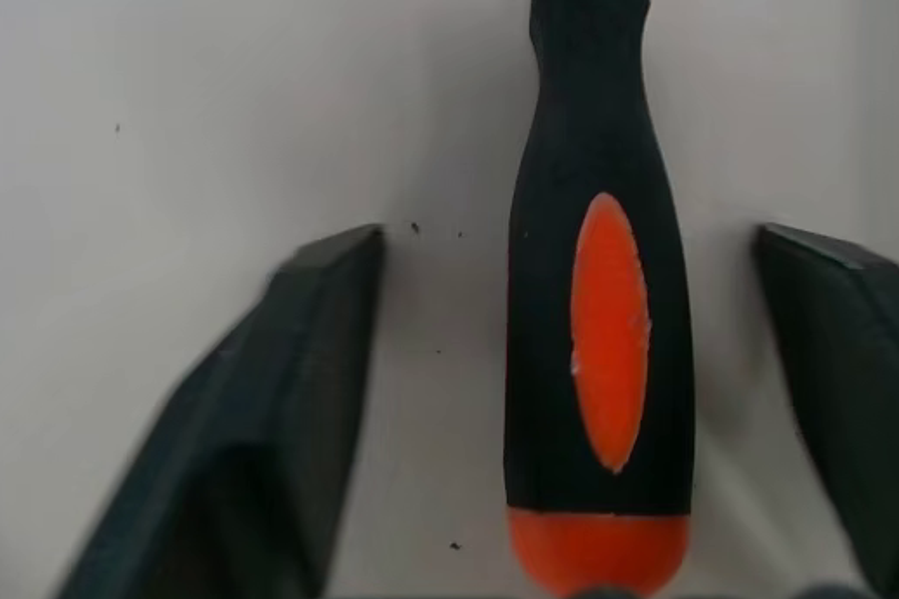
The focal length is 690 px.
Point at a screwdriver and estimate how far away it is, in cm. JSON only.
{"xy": [597, 401], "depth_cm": 8.1}
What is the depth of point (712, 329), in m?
0.100
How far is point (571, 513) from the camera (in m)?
0.081
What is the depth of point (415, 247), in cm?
10.2
